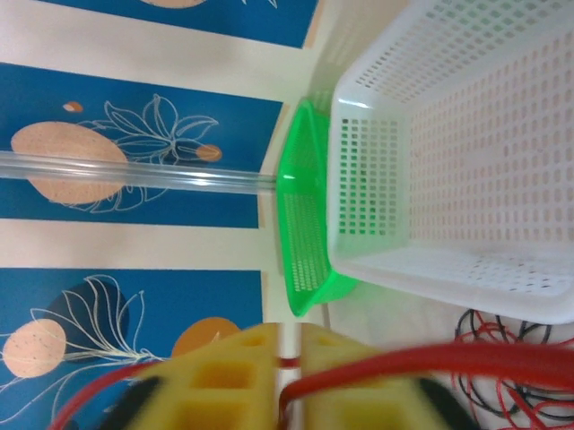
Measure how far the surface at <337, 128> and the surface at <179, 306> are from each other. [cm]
50.1
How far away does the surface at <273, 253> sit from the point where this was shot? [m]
0.859
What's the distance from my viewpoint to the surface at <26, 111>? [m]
0.668
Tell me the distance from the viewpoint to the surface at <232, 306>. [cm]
77.2
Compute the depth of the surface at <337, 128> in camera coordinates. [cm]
49.4
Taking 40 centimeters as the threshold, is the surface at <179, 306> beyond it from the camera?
yes
